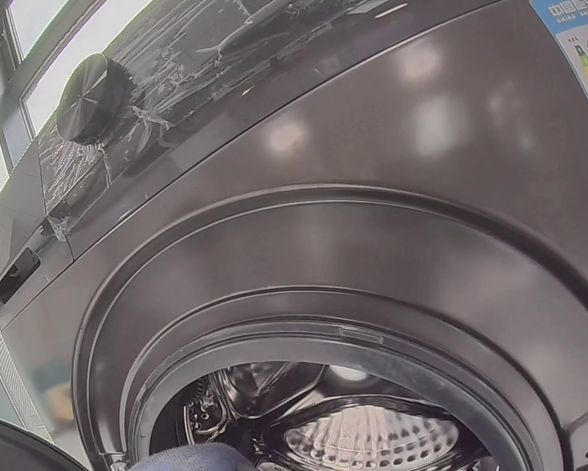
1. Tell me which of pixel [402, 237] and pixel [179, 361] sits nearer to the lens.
pixel [402, 237]
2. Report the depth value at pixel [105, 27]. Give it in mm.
1113 millimetres
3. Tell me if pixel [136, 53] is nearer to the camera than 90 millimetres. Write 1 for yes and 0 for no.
0
